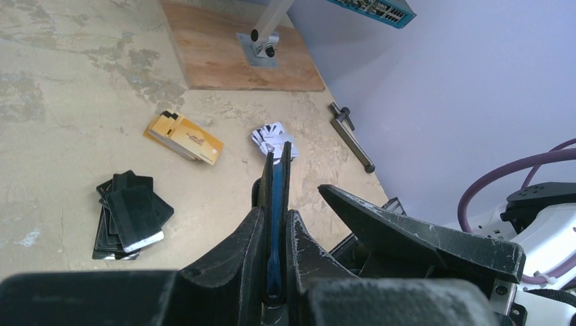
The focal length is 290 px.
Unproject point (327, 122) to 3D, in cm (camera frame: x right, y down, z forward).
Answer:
(10.0, -12.4, 84.4)

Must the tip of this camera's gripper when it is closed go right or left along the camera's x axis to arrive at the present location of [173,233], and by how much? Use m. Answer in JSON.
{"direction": "left", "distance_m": 0.180}

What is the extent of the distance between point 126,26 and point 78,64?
0.134 m

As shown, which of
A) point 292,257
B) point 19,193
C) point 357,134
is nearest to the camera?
point 292,257

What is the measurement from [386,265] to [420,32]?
2.349ft

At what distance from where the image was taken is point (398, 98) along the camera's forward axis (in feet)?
2.686

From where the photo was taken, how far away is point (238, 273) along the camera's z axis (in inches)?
2.72

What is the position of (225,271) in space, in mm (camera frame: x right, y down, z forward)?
(-16, 26, 71)

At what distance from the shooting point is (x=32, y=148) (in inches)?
15.27

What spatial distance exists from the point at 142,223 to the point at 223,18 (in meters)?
0.549

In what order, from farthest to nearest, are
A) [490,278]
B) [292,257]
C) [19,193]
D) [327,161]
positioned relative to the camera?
1. [327,161]
2. [19,193]
3. [490,278]
4. [292,257]

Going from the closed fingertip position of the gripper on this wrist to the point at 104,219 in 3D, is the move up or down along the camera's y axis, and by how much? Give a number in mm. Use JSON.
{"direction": "down", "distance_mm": 48}

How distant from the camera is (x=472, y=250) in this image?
0.562ft

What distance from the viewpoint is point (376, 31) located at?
80.6cm

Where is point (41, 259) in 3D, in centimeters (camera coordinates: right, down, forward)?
(-30.5, 11.3, 35.0)

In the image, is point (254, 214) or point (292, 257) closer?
point (292, 257)

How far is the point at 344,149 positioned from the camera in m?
0.843

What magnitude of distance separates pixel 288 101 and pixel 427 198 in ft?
1.594

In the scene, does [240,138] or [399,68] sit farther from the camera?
[399,68]

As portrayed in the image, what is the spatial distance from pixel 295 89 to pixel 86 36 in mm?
471

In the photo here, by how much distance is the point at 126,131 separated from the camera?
475 millimetres

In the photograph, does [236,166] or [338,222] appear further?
[338,222]

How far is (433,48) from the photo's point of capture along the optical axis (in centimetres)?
72.9

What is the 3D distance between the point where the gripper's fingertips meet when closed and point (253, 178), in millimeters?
457

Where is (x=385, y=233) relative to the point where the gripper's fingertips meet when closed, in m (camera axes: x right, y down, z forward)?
(0.069, 0.021, 0.043)

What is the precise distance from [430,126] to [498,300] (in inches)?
27.59

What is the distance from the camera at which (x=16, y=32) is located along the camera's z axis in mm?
431
